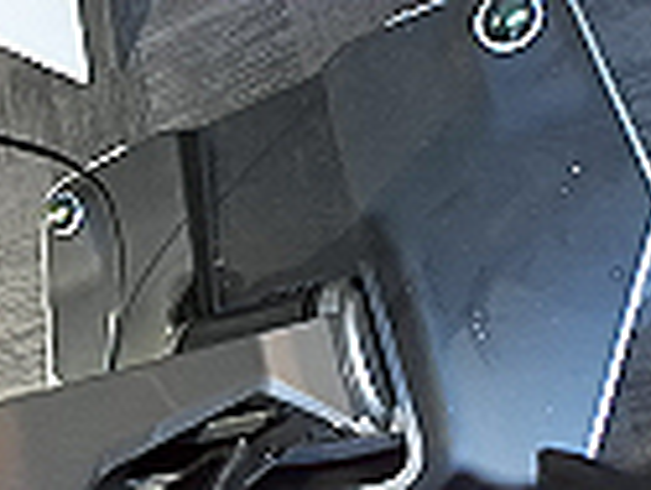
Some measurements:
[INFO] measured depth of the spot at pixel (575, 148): 379 millimeters
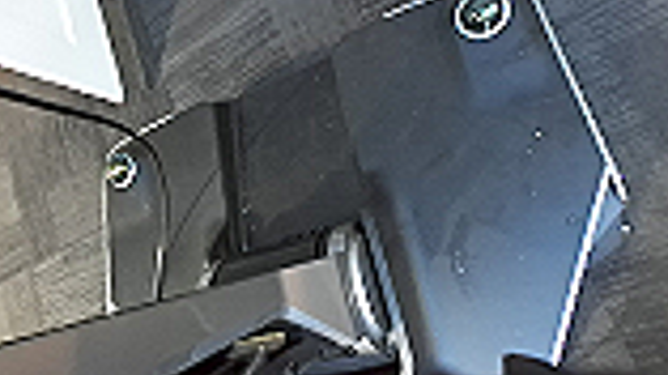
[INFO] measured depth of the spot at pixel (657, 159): 348 millimeters
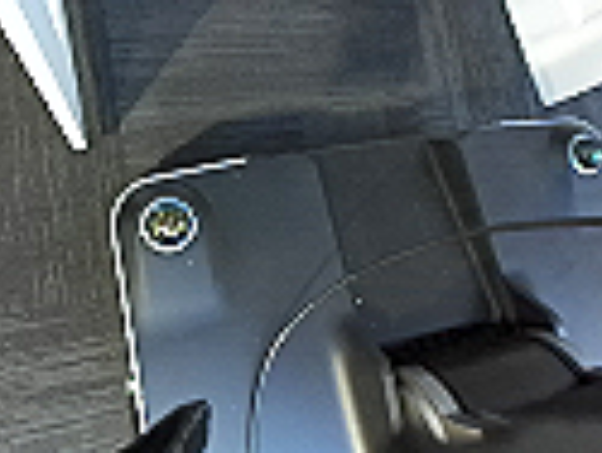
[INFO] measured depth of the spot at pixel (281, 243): 450 millimeters
